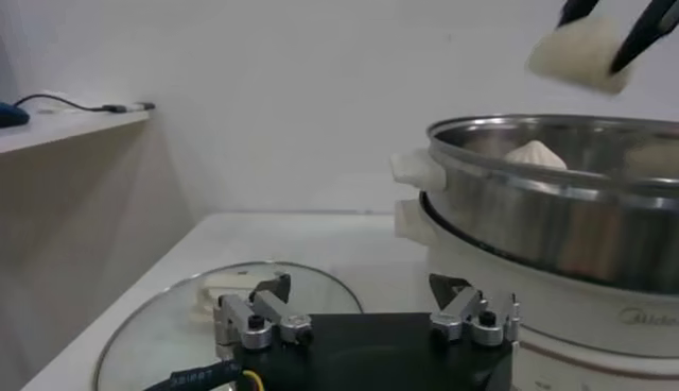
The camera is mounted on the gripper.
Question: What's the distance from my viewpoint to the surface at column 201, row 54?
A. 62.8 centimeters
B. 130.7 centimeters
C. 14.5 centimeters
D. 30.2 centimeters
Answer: A.

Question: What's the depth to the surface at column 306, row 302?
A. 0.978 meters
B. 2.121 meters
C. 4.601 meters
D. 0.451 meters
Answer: D.

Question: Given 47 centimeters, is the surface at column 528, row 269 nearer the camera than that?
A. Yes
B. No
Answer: A.

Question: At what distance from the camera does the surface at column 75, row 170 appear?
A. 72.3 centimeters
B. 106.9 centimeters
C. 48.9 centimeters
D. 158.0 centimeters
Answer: A.

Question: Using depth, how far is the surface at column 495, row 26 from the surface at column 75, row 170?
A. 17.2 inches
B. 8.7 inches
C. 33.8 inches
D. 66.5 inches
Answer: C.

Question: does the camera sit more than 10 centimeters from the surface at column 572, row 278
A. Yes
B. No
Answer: A.

